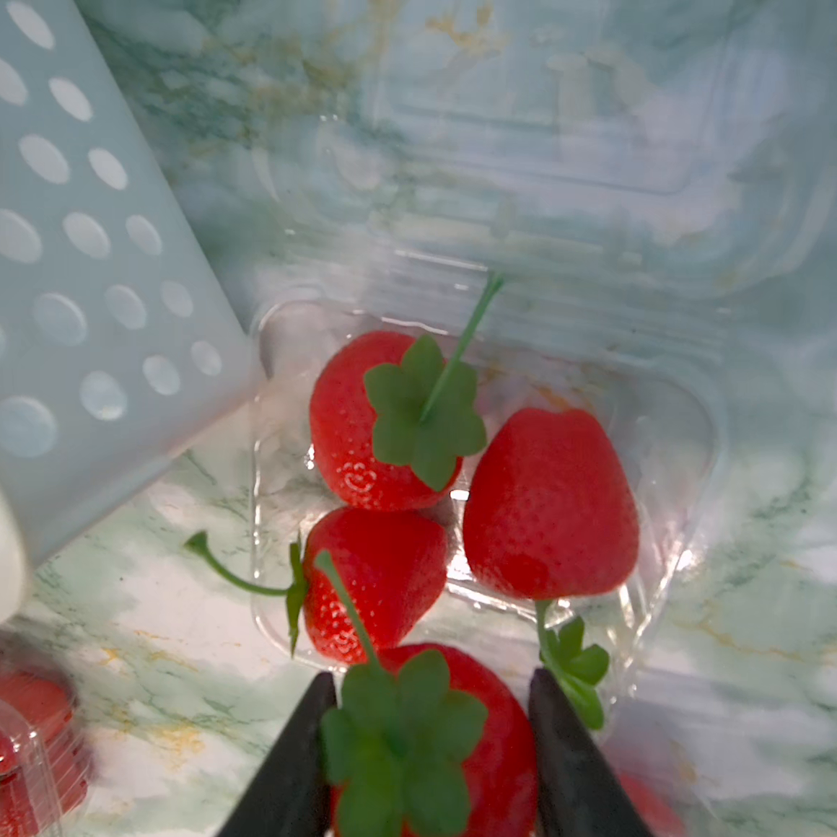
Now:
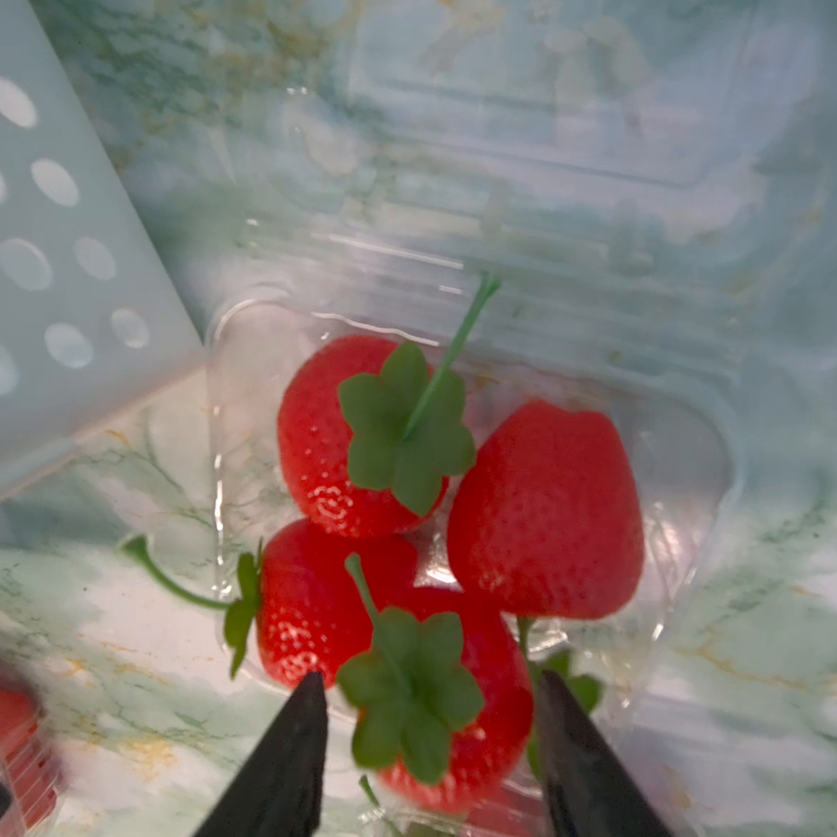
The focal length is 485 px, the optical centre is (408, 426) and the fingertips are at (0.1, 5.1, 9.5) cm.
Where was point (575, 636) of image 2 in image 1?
[582, 613]
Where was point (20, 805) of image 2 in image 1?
[56, 790]
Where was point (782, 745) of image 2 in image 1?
[781, 716]
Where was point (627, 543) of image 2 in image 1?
[623, 528]
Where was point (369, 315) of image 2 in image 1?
[393, 310]
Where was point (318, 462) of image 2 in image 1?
[346, 441]
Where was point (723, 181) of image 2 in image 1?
[705, 188]
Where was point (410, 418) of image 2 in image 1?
[426, 403]
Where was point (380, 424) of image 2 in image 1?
[401, 408]
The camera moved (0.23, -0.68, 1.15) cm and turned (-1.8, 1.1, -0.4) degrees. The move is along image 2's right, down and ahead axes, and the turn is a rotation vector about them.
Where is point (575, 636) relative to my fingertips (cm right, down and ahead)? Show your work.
In image 1: (582, 613)
Lens distortion: small
Without the rotation = (582, 613) rotated by (1.8, -1.1, 0.4) degrees = (568, 596)
Parallax in y = 596 - 636 = -40 px
Pixels from centre = 596 - 426 = 170 px
Depth = (focal length * move down - pixels from centre * move ahead) / parallax = (485 * (-0.68) - 170 * 1.15) / (-40) = (-329.8 - 195.5) / (-40) = -525.3 / (-40) = 13.1 cm
Right of the camera: about 4.5 cm
Down from the camera: about 5.3 cm
From the fingertips = (right, down, depth) - fingertips = (4.5, 5.3, 13.1) - (0.1, 5.1, 9.5) = (4.4, 0.2, 3.6) cm
Between the fingers? no
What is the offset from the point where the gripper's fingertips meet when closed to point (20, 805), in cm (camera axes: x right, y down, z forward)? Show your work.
In image 1: (56, 790)
Lens distortion: small
Without the rotation = (56, 790) rotated by (1.8, -1.1, 0.4) degrees = (47, 769)
Parallax in y = 769 - 805 = -36 px
Pixels from centre = 769 - 426 = 343 px
Depth = (focal length * move down - pixels from centre * move ahead) / parallax = (485 * (-0.68) - 343 * 1.15) / (-36) = (-329.8 - 394.45) / (-36) = -724.25 / (-36) = 20.1 cm
Right of the camera: about -16.2 cm
Down from the camera: about 14.7 cm
From the fingertips = (right, down, depth) - fingertips = (-16.2, 14.7, 20.1) - (0.1, 5.1, 9.5) = (-16.3, 9.6, 10.6) cm
Between the fingers? no
